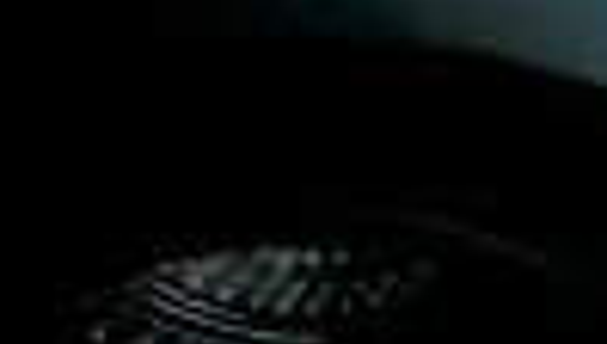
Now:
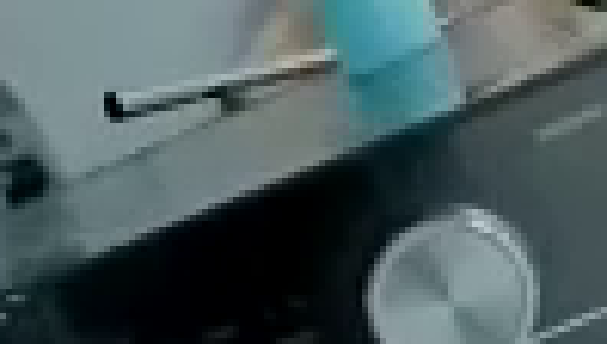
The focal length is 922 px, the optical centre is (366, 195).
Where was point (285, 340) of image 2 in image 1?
out of view
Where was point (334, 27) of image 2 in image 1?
out of view
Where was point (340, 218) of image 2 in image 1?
out of view
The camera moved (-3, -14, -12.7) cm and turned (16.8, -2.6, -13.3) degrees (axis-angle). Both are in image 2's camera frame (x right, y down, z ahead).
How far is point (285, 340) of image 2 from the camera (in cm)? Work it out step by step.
Match in image 1: out of view, so can't triangulate
Estimated depth ≈ 36.3 cm
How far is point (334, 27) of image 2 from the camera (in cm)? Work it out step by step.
Match in image 1: out of view, so can't triangulate
Estimated depth ≈ 69.0 cm
